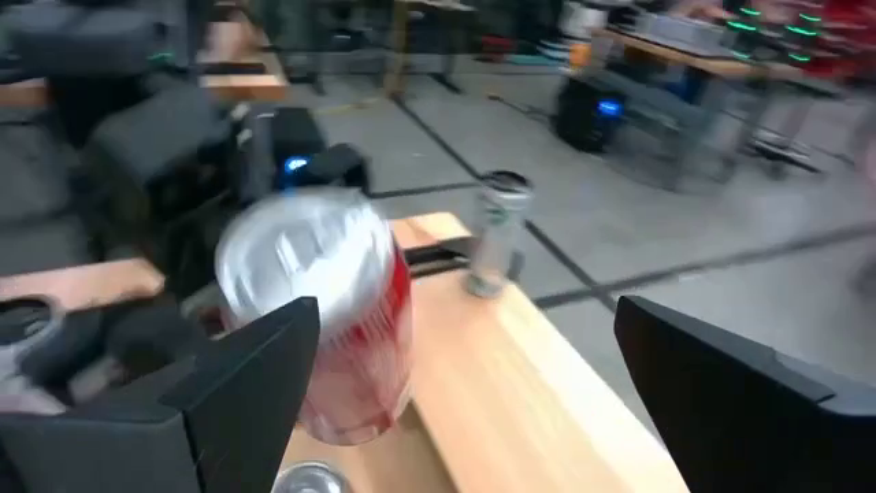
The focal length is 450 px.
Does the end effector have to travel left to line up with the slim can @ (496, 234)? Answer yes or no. no
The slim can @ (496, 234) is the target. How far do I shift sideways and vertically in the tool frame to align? 5.8cm right, 11.6cm down
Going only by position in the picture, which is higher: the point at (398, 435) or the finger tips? the finger tips
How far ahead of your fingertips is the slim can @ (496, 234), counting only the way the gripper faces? around 39.0cm
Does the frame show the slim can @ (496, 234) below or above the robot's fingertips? above
